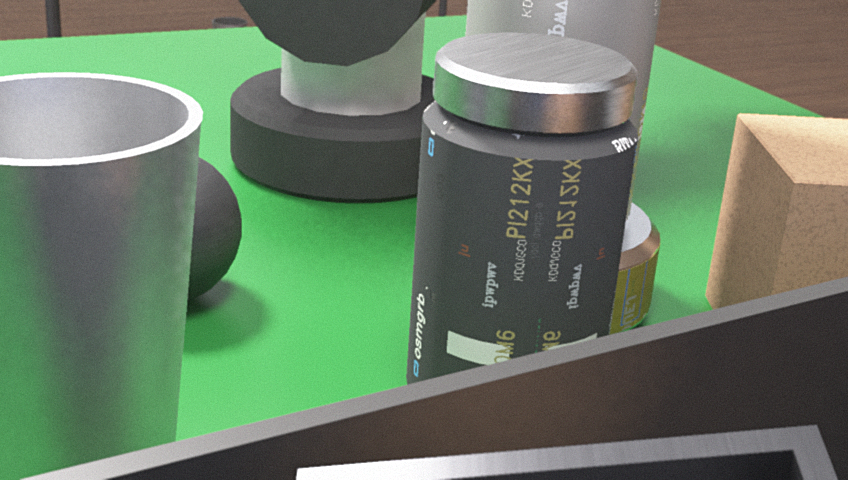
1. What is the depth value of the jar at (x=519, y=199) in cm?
32.0
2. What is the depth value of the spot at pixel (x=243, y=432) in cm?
22.3
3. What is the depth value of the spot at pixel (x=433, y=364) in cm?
35.3
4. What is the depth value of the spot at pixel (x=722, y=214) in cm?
44.2
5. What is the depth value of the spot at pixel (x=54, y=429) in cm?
27.8
